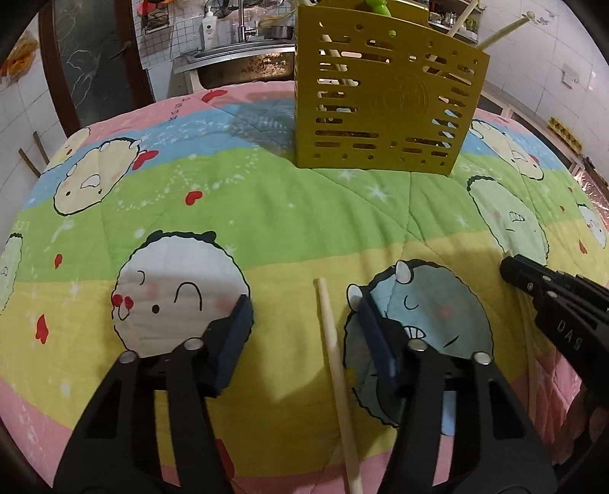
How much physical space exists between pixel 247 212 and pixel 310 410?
0.12 meters

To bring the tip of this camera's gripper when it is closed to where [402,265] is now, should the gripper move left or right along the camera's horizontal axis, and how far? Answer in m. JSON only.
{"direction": "right", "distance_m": 0.059}

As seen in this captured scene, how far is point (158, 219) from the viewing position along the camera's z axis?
14.8 centimetres

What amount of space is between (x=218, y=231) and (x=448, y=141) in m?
0.20

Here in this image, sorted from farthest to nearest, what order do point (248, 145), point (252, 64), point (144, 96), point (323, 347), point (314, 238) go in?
point (144, 96), point (252, 64), point (248, 145), point (314, 238), point (323, 347)

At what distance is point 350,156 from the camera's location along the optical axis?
0.18 meters

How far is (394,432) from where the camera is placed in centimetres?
7.9

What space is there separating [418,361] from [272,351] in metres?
0.07

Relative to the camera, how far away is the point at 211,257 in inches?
5.26

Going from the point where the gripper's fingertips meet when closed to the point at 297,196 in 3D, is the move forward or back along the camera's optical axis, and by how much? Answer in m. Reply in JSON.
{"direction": "forward", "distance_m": 0.033}

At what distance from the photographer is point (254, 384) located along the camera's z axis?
0.10 m

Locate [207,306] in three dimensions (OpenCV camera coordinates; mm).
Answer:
(-52, 35, 116)

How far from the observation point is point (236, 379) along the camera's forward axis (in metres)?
0.10

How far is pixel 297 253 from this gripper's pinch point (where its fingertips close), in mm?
29

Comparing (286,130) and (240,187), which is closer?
(240,187)

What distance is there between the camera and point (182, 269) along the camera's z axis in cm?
12.7

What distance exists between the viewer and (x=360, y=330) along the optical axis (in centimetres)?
11.1

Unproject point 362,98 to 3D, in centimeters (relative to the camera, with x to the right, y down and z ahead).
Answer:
(4.0, -10.0, 13.9)

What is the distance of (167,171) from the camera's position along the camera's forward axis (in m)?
0.18

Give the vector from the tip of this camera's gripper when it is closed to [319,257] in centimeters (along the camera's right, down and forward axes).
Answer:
(0.9, -2.6, 0.5)

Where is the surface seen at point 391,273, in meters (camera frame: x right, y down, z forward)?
(0.050, 0.018, 0.129)

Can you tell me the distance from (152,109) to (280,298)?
1.219 feet

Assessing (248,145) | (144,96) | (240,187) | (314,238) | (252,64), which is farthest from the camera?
(144,96)

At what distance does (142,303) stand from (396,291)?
14.8 centimetres

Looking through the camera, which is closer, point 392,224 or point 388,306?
point 388,306

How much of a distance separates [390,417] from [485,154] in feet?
1.02

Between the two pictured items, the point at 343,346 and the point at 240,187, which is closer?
the point at 343,346
